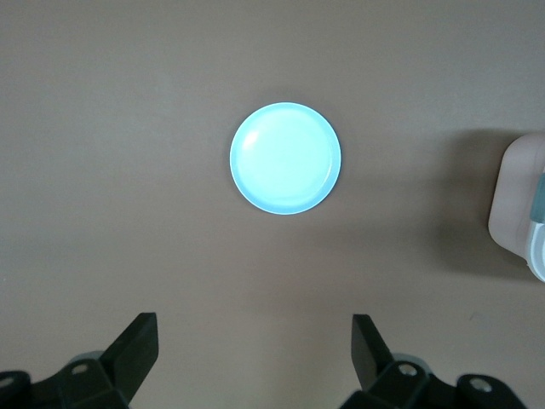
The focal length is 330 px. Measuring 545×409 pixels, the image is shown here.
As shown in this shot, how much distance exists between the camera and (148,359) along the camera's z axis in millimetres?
140

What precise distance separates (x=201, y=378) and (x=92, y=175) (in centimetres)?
43.5

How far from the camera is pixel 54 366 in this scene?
64.3 centimetres

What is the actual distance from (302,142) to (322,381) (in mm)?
455

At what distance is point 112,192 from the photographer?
1.916ft

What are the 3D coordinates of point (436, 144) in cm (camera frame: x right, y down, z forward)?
(27.4, -10.9, 55.9)

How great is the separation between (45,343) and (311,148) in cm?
62.9

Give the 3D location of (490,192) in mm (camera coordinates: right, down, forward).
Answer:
(375, -28, 570)

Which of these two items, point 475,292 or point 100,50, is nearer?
point 100,50

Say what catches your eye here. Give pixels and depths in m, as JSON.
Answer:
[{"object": "box", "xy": [515, 204], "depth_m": 0.490}]

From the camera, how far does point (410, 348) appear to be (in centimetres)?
62.2

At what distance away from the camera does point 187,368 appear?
638mm

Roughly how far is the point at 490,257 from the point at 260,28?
565mm

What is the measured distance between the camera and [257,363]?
633 millimetres

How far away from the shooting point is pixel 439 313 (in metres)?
0.61

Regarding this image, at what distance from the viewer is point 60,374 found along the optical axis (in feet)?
0.33

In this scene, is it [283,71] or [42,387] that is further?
[283,71]

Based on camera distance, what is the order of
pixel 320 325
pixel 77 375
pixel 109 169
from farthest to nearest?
pixel 320 325 → pixel 109 169 → pixel 77 375
